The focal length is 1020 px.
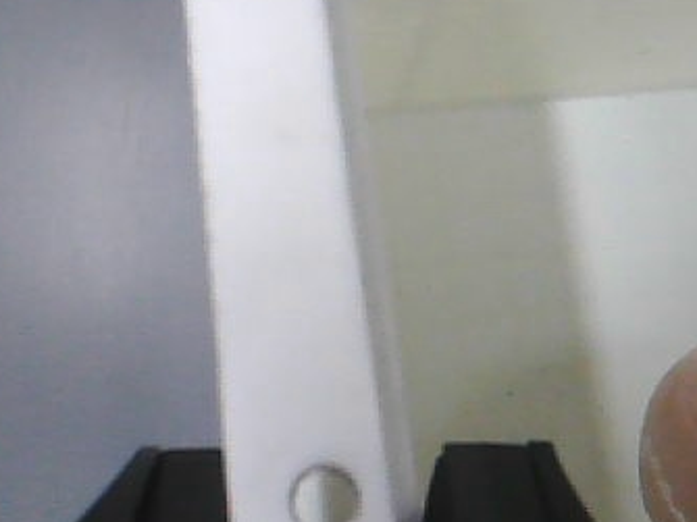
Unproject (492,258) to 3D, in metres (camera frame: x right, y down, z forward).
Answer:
(0.046, -0.001, 0.331)

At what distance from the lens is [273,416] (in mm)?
89

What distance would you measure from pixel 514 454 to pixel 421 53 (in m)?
0.217

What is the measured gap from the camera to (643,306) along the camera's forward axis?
0.326 meters

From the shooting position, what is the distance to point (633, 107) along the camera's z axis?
0.351 m

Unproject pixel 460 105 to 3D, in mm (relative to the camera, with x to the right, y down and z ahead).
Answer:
(38, -53, 347)

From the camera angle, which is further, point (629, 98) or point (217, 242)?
point (629, 98)

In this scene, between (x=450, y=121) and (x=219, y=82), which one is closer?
(x=219, y=82)

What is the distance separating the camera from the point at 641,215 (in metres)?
0.338

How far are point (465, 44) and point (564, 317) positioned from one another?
91mm

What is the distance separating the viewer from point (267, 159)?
0.318 ft

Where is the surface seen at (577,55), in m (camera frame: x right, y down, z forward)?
(0.070, -0.064, 0.317)

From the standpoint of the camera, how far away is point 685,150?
0.347m

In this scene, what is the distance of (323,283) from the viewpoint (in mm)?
93

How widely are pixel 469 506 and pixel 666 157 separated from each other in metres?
0.275

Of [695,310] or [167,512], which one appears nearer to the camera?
[167,512]

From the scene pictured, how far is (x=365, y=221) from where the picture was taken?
9.7cm

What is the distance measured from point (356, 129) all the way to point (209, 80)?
0.049 feet

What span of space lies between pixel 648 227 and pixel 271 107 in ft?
0.856

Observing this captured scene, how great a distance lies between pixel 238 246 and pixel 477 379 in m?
0.229

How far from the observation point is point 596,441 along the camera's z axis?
307 millimetres
